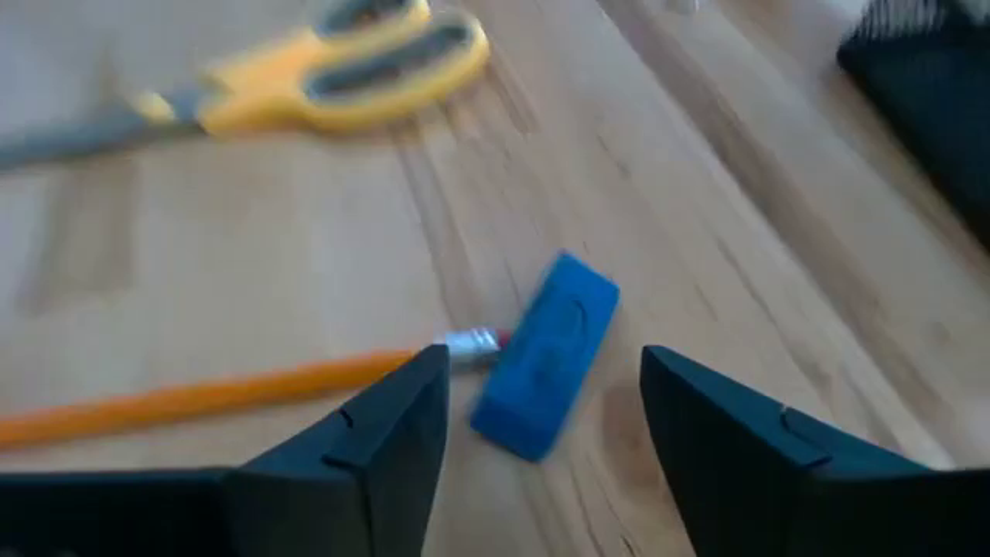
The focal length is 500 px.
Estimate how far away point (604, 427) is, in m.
0.12
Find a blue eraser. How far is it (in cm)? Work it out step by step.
Pixel: (548, 355)
Opposite edges: (504, 444), (591, 270)
Apparent span = sqrt((591 - 504)**2 + (444 - 270)**2) = 195 px
Physical span ~ 4.9 cm
Depth = focal length * physical span / apparent span = 500 * 4.9 / 195 = 12.6 cm
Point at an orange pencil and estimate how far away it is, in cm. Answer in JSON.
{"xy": [126, 412], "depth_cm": 12.2}
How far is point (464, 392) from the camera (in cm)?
12.5
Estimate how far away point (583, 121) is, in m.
0.17
